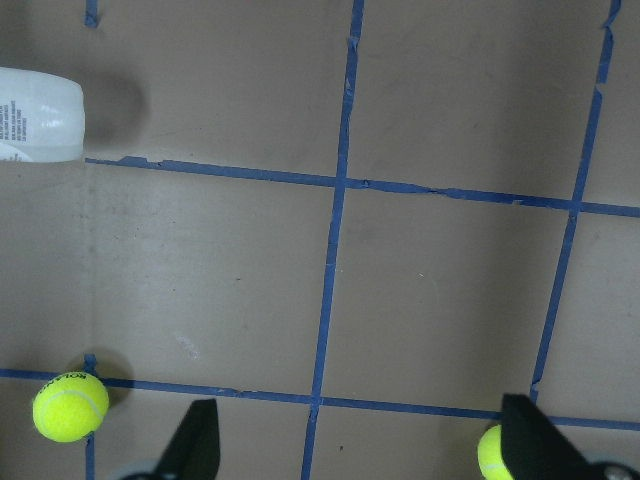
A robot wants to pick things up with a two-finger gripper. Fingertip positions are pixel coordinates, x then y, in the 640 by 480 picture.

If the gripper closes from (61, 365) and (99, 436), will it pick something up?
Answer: Yes

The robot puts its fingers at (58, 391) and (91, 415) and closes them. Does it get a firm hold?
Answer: No

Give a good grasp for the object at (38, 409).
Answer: [[39, 376], [109, 430]]

